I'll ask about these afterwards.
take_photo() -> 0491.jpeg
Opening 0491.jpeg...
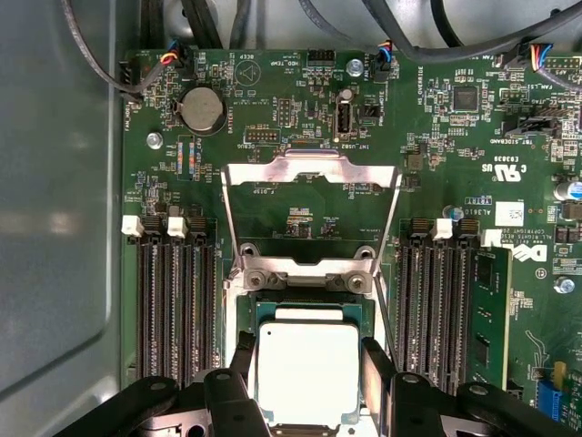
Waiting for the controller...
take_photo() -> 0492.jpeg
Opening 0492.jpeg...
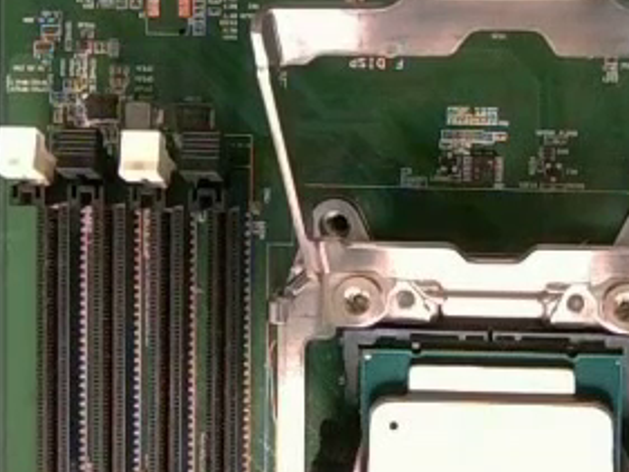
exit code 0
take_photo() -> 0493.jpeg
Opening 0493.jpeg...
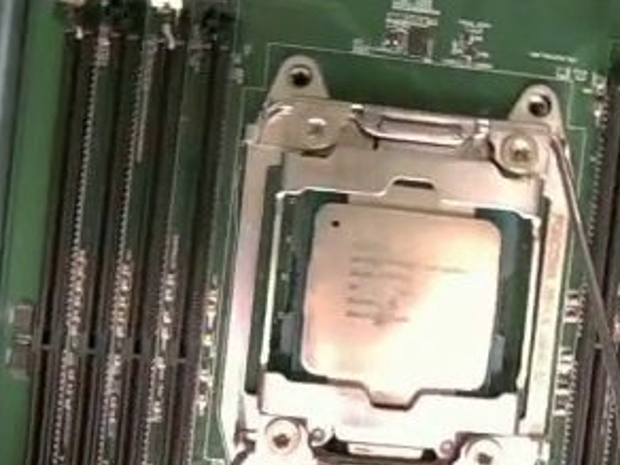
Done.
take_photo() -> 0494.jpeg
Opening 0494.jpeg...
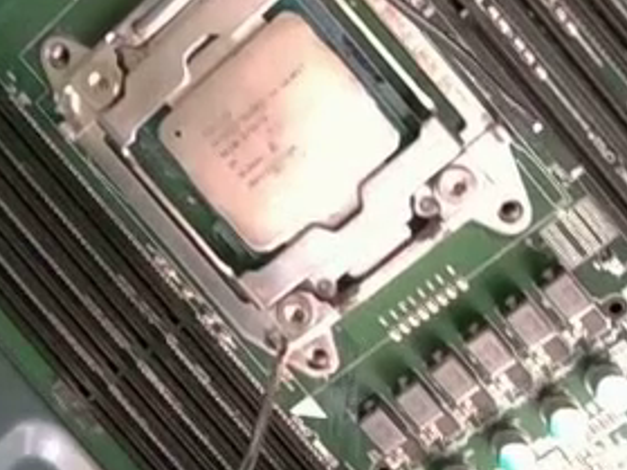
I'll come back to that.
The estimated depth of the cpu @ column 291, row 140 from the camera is 19.9 cm.
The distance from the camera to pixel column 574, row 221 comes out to 20.6 cm.
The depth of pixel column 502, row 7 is 19.7 cm.
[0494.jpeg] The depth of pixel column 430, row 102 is 19.7 cm.
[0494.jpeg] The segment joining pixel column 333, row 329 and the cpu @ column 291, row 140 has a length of 4.8 cm.
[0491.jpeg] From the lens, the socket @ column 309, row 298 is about 15.9 cm away.
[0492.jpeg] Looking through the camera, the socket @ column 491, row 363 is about 15.2 cm away.
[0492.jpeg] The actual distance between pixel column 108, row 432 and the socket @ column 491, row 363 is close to 7.1 cm.
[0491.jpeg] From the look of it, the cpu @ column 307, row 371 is 14.8 cm from the camera.
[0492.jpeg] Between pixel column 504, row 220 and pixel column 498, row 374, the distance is 2.7 cm.
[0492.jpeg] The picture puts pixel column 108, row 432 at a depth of 17.2 cm.
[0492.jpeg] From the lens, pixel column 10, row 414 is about 17.5 cm away.
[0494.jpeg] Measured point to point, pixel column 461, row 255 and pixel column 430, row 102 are 3.7 cm apart.
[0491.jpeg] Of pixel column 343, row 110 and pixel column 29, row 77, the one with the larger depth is pixel column 343, row 110.
